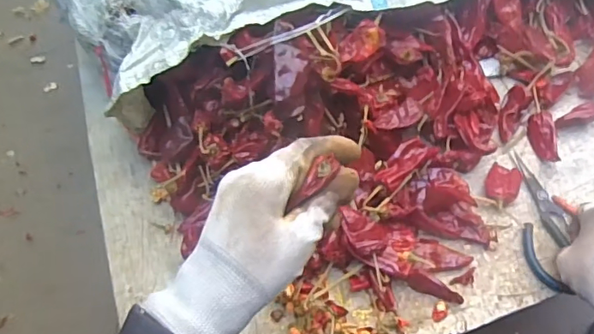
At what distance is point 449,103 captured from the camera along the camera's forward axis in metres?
0.57

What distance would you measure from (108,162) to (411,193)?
1.202 ft

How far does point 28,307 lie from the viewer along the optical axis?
904mm

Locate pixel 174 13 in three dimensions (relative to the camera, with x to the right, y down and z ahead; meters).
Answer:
(-0.126, -0.159, 0.537)

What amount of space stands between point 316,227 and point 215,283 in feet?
0.23

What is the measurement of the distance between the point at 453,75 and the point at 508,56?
87 millimetres

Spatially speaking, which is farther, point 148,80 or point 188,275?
point 148,80

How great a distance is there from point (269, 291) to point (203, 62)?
1.103 ft

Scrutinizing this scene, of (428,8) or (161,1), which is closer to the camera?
(161,1)

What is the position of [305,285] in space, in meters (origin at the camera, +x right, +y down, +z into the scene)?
(0.009, 0.123, 0.535)

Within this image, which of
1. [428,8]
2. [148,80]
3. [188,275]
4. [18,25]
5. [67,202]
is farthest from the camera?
[18,25]

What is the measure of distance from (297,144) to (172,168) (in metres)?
0.31

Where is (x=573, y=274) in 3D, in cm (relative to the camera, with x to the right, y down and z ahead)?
(24.8, 9.6, 44.8)

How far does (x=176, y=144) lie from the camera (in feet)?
1.98

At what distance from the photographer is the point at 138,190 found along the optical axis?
2.047ft

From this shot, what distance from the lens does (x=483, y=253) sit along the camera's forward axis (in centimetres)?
54.5

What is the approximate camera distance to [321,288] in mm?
528

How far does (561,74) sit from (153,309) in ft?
1.87

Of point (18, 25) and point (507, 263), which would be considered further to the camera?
point (18, 25)

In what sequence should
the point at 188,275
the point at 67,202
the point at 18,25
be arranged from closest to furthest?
1. the point at 188,275
2. the point at 67,202
3. the point at 18,25

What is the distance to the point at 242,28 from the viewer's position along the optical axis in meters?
0.52

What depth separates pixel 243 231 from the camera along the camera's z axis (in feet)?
1.02

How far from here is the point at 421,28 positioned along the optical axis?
23.90 inches
